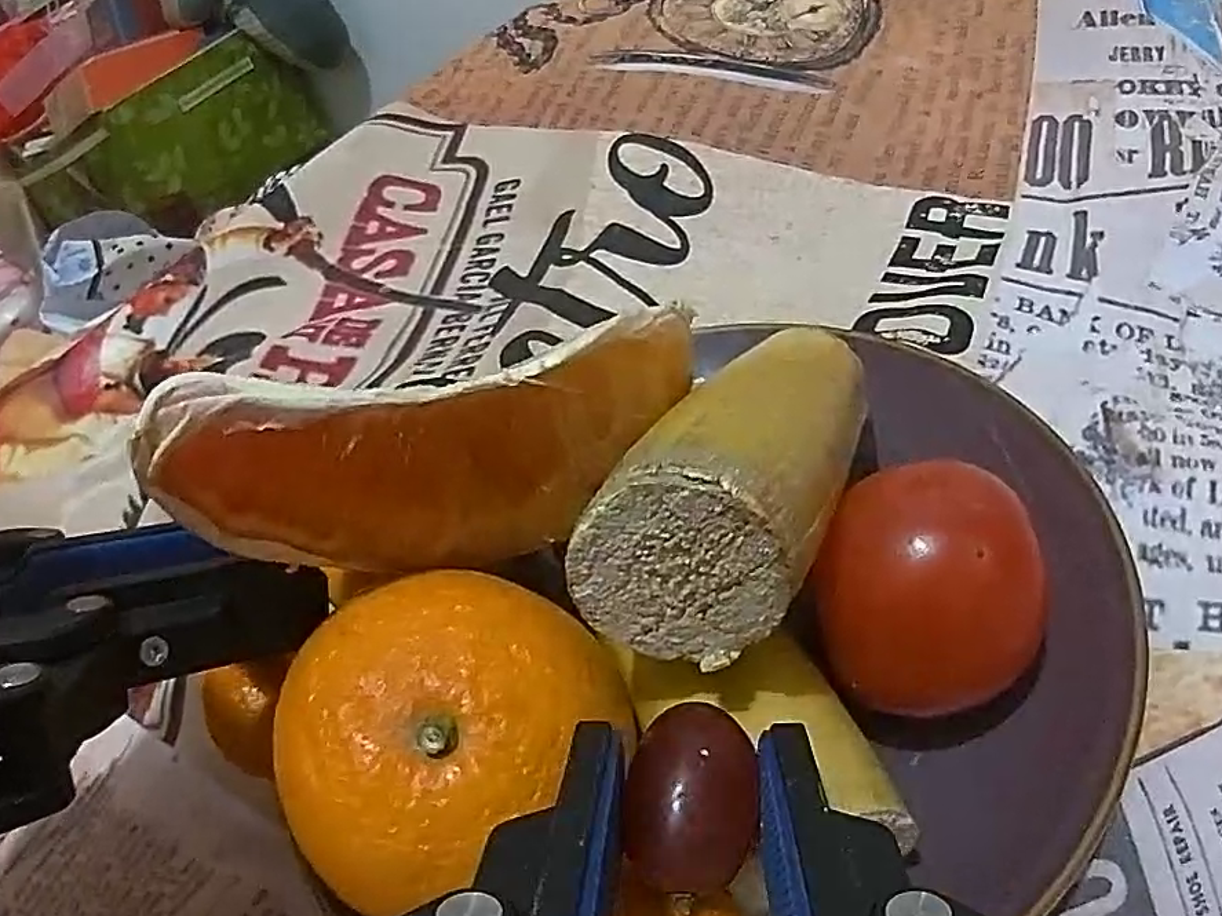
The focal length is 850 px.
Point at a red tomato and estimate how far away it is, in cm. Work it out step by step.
Pixel: (925, 583)
Edges: (903, 464), (956, 713)
Size in the image = sqrt((956 - 903)^2 + (713 - 464)^2) = 255 px
True size ≈ 4.7 cm
Depth = focal length * true size / size in the image = 850 * 4.7 / 255 = 15.7 cm
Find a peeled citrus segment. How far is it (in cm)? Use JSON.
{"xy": [415, 458], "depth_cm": 13.5}
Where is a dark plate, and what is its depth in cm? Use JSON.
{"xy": [1093, 737], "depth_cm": 14.3}
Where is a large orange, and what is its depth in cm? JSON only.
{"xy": [444, 737], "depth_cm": 12.5}
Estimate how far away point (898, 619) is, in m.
0.14
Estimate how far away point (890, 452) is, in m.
0.21
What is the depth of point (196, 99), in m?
1.12
